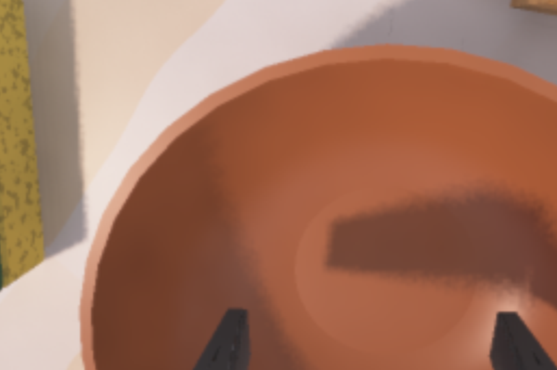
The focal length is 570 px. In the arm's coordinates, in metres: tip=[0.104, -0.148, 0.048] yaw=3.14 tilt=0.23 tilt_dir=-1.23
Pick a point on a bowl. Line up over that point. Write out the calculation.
Bowl: at (395, 306)
Where the gripper would land: (373, 277)
Error right in the picture ≈ 0.007 m
Error up in the picture ≈ -0.010 m
Picture right, in the arm's axes = (cos(yaw), sin(yaw)) = (cos(3.14), sin(3.14)) = (-1.000, 0.002)
Picture up, in the arm's axes = (-sin(yaw), cos(yaw)) = (-0.002, -1.000)
Move = error right × picture right + error up × picture up = 0.007 × (-1.000, 0.002) + (-0.010) × (-0.002, -1.000) = (-0.007, 0.010) m
Goal = tip + move = (0.104, -0.148) + (-0.007, 0.010) = (0.097, -0.138) m
Length of the move = √((-0.007)² + 0.010²) = 0.012 m
Lined up to begin with (within 0.02 m)? 0.012 < 0.02, so yes
